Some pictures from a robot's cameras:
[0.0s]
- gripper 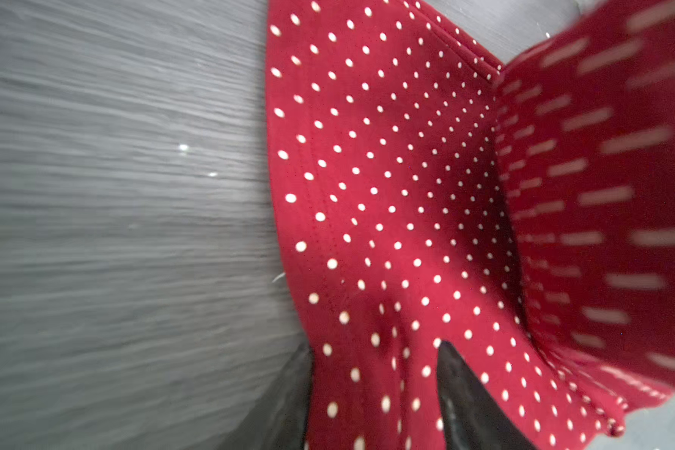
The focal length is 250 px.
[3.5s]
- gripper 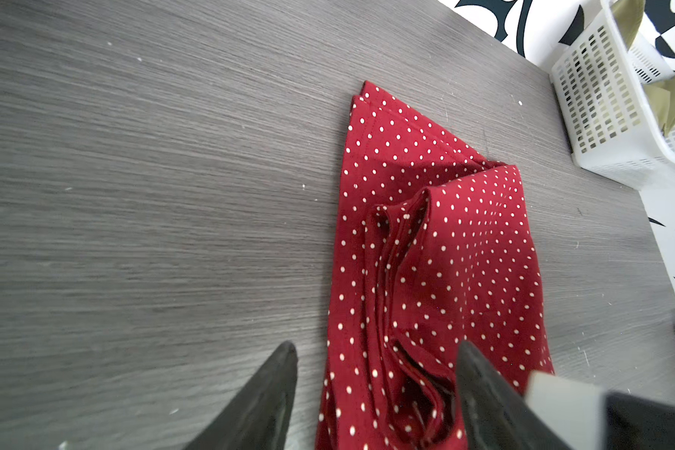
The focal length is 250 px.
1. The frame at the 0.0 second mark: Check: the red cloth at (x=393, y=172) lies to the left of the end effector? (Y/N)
N
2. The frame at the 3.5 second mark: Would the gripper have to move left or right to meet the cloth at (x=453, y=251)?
right
